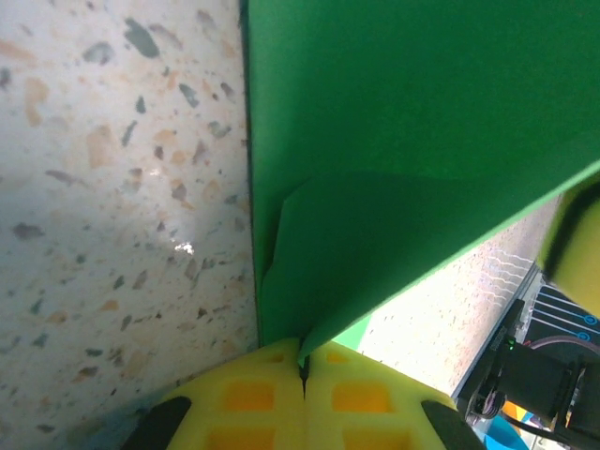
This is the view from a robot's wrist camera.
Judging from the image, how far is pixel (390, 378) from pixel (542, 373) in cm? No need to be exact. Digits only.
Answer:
39
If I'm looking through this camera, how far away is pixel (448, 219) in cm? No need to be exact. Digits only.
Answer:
6
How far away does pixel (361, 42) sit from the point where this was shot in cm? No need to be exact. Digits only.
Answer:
6
